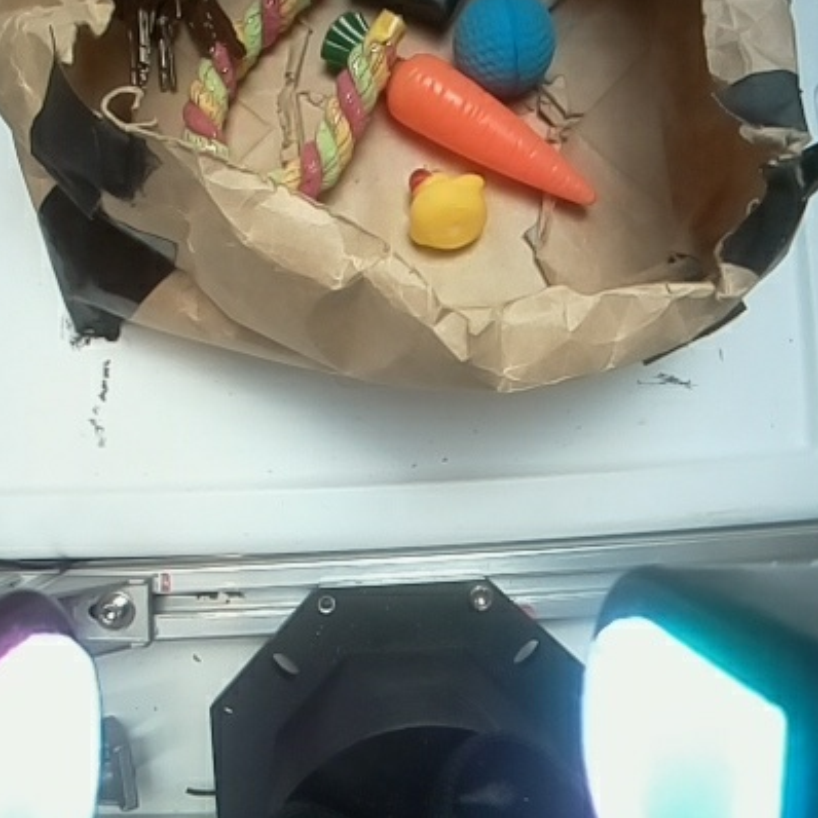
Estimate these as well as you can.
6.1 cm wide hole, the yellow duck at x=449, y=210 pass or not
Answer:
yes
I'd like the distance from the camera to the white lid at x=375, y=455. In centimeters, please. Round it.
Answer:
28 cm
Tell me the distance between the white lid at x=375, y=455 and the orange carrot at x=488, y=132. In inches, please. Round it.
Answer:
5 in
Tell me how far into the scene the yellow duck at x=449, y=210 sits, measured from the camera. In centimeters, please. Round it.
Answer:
27 cm
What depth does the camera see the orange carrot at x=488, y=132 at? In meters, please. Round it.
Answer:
0.27 m
